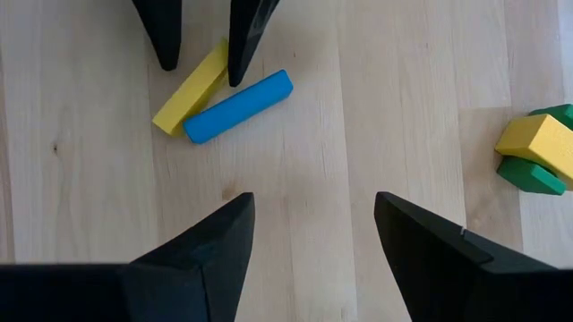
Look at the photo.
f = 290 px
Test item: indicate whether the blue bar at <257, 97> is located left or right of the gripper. It's left for the blue bar at <257, 97>.
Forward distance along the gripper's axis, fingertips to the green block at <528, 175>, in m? Estimated 0.094 meters.
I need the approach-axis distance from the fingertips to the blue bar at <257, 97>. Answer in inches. It's 3.8 inches.
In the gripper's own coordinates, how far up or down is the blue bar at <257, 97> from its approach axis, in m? The gripper's vertical error to the blue bar at <257, 97>, expressed in its own frame, is 0.028 meters up.
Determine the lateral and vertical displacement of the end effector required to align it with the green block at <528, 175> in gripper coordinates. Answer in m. Shift 0.165 meters to the right and 0.026 meters down.
